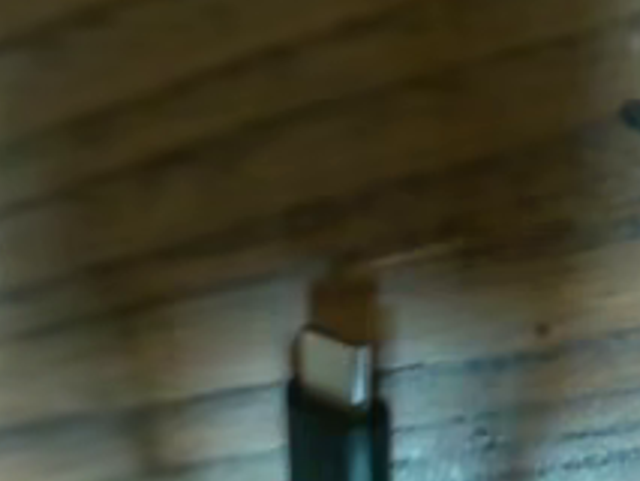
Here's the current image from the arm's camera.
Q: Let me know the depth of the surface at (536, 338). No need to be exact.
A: 10 centimeters.
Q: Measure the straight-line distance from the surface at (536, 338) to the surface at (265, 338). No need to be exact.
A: 3 centimeters.
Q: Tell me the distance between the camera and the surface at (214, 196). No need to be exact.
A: 10 centimeters.
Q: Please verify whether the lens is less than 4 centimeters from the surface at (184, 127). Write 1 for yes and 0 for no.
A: 0
